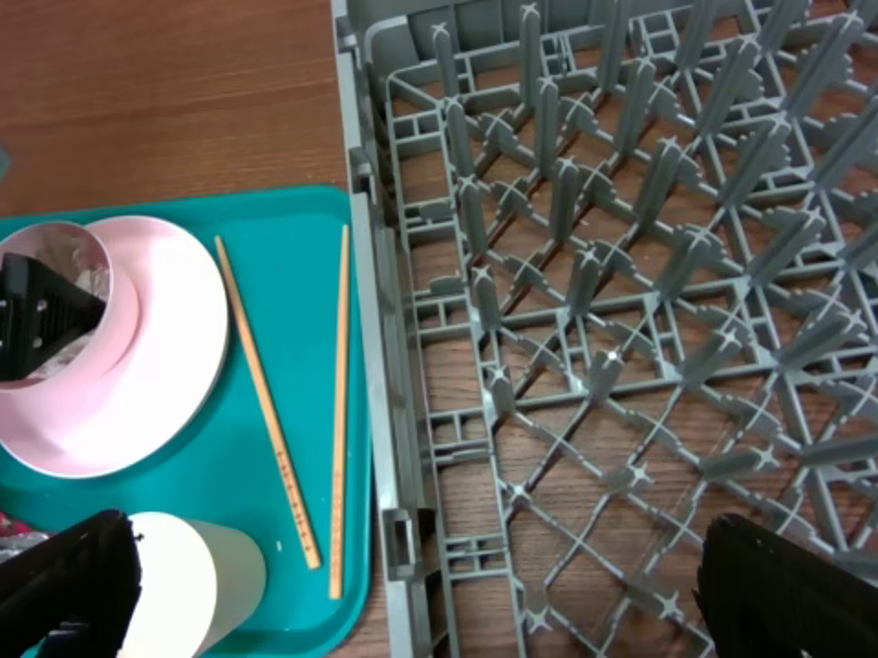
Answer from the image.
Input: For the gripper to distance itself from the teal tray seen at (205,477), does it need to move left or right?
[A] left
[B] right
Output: [B]
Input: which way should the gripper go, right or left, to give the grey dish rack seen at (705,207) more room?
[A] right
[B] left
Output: [B]
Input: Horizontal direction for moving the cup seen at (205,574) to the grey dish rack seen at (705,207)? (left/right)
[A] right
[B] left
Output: [A]
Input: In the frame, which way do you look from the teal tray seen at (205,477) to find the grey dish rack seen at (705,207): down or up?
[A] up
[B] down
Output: [A]
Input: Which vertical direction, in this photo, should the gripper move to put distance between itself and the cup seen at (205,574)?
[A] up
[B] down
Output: [A]
